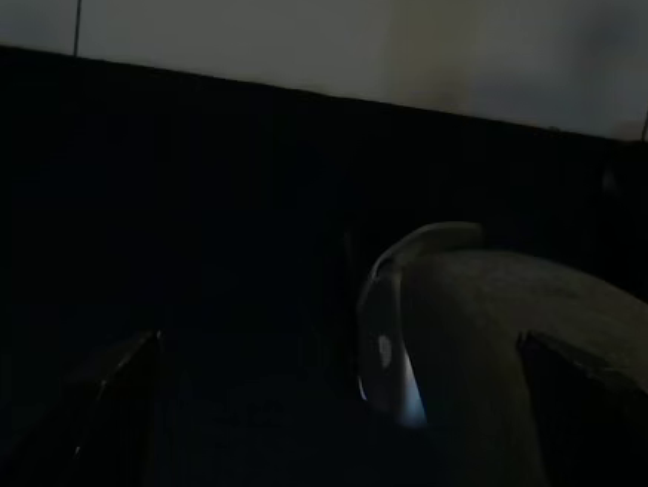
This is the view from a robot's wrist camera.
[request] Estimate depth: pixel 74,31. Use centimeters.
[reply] Approximately 59.6 cm
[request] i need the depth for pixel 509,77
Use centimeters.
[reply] Approximately 60.0 cm
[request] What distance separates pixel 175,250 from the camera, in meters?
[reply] Approximately 0.586 m
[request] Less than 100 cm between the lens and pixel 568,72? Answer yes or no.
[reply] Yes
